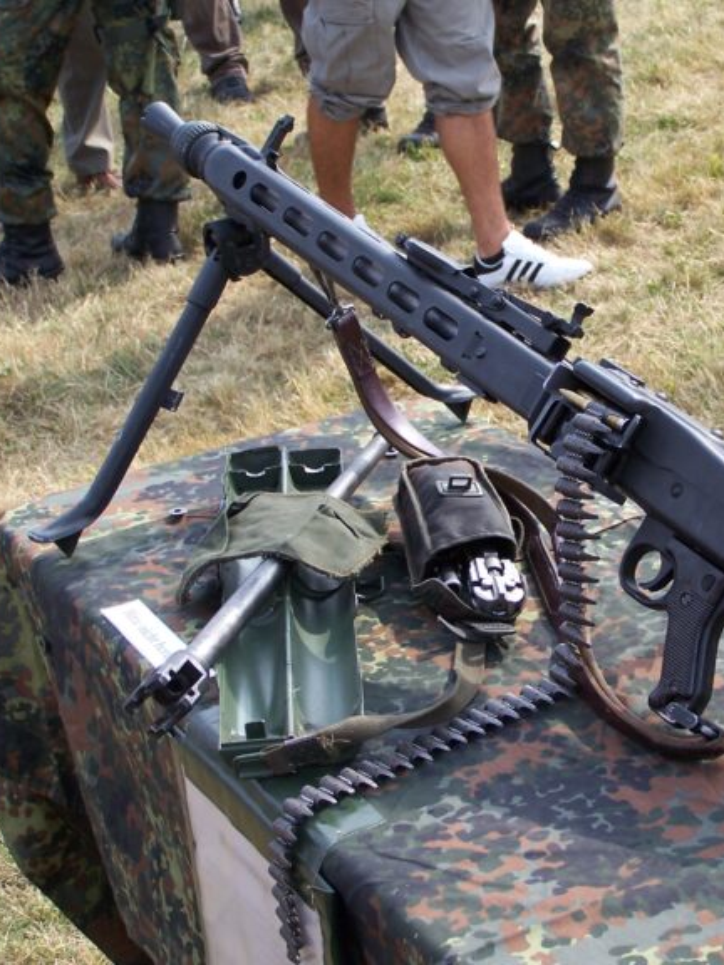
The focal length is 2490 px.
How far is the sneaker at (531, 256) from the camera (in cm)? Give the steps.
Edge pixels: (471, 265), (593, 269)
True size parallel to the image plane ≈ 27.4 cm
Size in pixels = sqrt((593 - 471)^2 + (269 - 265)^2) = 122 px
Distance = focal length * true size / size in pixels = 2490 * 27.4 / 122 = 559.2 cm
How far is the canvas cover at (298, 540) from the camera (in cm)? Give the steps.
Edge pixels: (183, 571), (386, 541)
True size parallel to the image plane ≈ 17.9 cm
Size in pixels = sqrt((386 - 183)^2 + (571 - 541)^2) = 205 px
Distance = focal length * true size / size in pixels = 2490 * 17.9 / 205 = 217.4 cm
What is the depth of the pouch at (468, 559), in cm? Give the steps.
Edge pixels: (443, 456), (479, 640)
True size parallel to the image plane ≈ 16.8 cm
Size in pixels = sqrt((479 - 443)^2 + (640 - 456)^2) = 187 px
Distance = focal length * true size / size in pixels = 2490 * 16.8 / 187 = 223.7 cm
